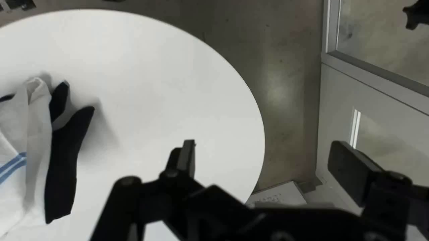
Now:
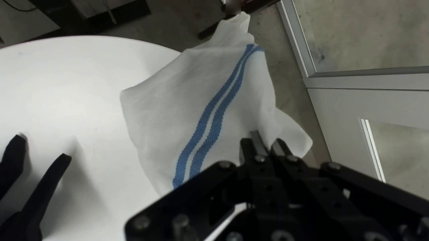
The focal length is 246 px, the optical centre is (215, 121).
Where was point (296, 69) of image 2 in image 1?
[318, 41]
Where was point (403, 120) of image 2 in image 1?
[386, 125]
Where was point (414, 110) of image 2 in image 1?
[398, 121]
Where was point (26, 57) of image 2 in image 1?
[75, 22]
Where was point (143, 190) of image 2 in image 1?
[148, 138]
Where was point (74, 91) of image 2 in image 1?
[109, 56]
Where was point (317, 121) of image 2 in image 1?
[319, 95]
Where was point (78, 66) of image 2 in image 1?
[115, 37]
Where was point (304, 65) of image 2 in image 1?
[328, 39]
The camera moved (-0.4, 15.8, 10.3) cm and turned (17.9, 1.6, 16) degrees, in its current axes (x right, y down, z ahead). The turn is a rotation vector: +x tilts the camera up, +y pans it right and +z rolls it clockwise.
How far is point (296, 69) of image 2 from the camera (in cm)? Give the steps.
Match in image 1: (318, 41)
Lens distortion: small
Without the rotation = (318, 41) rotated by (-17.9, -1.6, -16) degrees = (290, 98)
Disparity in y = 98 - 69 = 29 px
Pixels from centre = 98 - 121 = -23 px
Depth = (focal length · move down - pixels from centre · move ahead) / disparity = (246 · 15.8 - (-23) · 10.3) / 29 = (3886.8 - (-236.9)) / 29 = 4123.7 / 29 = 142.2 cm
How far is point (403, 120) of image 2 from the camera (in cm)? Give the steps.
Match in image 1: (386, 125)
Lens distortion: small
Without the rotation = (386, 125) rotated by (-17.9, -1.6, -16) degrees = (385, 155)
Disparity in y = 155 - 120 = 35 px
Pixels from centre = 155 - 121 = 34 px
Depth = (focal length · move down - pixels from centre · move ahead) / disparity = (246 · 15.8 - 34 · 10.3) / 35 = (3886.8 - 350.2) / 35 = 3536.6 / 35 = 101.0 cm
